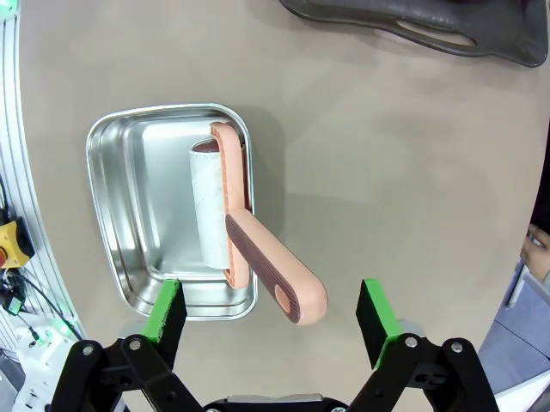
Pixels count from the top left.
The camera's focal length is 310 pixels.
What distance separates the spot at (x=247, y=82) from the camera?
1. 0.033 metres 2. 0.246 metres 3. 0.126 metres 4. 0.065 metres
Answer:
2
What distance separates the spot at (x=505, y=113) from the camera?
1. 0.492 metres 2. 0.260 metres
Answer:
2
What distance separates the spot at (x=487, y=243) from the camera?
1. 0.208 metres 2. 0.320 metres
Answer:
2
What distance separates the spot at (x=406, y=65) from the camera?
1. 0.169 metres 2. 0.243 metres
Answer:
2
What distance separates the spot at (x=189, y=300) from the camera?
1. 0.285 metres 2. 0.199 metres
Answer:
1
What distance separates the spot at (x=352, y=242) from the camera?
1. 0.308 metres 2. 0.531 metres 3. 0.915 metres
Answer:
1
